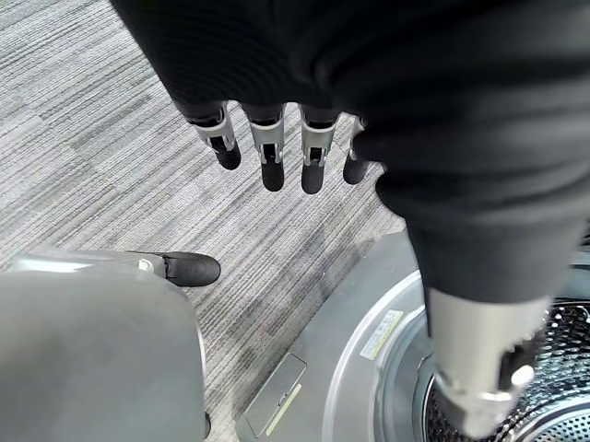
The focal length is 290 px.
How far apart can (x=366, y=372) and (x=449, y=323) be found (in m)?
0.37

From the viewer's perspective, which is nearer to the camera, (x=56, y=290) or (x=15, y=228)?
(x=56, y=290)

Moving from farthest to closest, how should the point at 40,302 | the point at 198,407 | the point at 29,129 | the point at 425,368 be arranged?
the point at 29,129, the point at 425,368, the point at 198,407, the point at 40,302

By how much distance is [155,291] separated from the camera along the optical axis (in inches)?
7.26

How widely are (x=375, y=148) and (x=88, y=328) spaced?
0.504 ft

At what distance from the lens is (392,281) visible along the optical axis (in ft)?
1.66

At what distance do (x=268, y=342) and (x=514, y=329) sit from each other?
0.58 metres

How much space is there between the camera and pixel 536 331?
69mm

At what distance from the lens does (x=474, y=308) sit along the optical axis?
69mm

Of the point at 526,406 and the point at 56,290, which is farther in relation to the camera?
the point at 526,406

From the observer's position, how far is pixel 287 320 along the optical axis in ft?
2.03

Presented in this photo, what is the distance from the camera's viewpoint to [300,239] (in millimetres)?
646

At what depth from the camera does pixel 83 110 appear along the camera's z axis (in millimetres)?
513

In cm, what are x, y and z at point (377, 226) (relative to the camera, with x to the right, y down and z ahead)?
(19.8, -2.8, 73.6)

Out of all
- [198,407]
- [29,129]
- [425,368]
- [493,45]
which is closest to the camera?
[493,45]

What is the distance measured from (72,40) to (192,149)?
276 millimetres

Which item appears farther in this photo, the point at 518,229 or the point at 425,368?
the point at 425,368

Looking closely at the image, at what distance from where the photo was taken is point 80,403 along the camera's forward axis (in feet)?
0.40

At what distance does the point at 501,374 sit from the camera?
74 mm

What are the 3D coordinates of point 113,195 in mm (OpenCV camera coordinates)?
(-336, -77, 519)

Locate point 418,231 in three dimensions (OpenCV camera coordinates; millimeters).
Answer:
(28, -2, 68)

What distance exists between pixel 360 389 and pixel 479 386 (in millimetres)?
353

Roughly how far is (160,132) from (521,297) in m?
0.63
